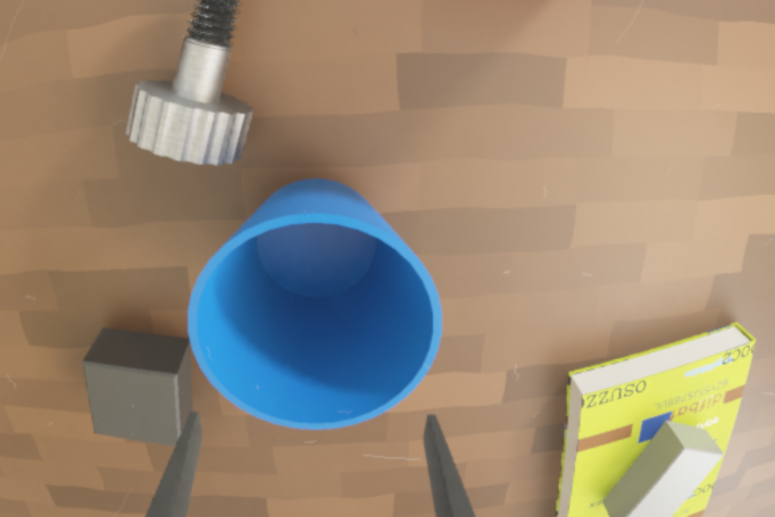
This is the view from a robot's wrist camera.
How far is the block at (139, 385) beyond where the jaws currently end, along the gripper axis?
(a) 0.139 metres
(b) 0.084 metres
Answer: b
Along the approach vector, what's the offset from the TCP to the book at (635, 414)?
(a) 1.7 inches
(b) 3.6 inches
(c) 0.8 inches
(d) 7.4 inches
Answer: b
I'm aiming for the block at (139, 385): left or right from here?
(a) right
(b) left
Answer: b
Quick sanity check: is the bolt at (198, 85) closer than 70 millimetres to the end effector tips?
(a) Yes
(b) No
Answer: b
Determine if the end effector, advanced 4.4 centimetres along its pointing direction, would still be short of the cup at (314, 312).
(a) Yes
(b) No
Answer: a
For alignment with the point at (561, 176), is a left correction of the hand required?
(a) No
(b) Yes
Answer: a
